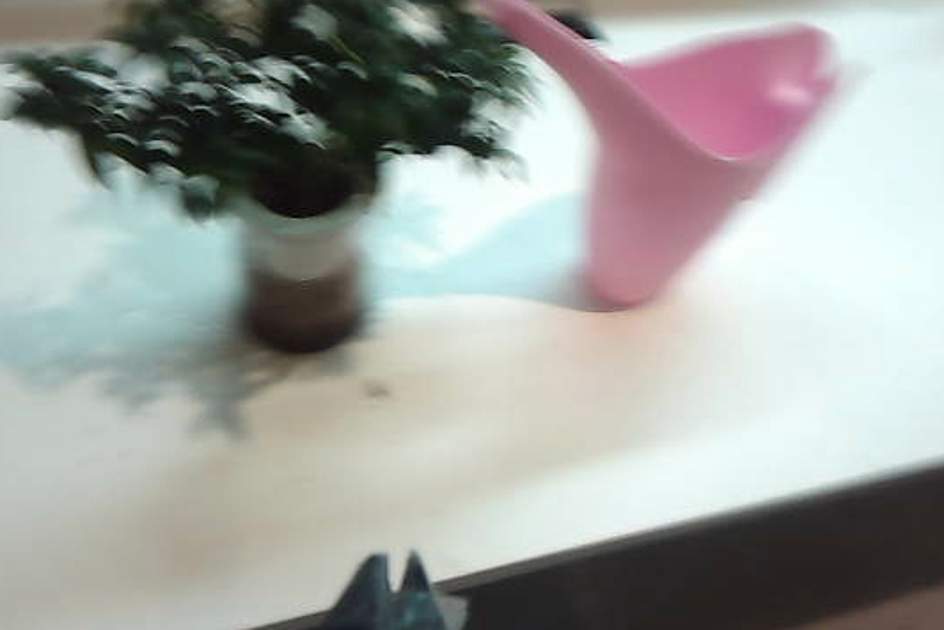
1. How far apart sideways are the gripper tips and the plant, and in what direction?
Approximately 10.0 centimetres left.
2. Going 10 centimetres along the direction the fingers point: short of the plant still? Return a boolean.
true
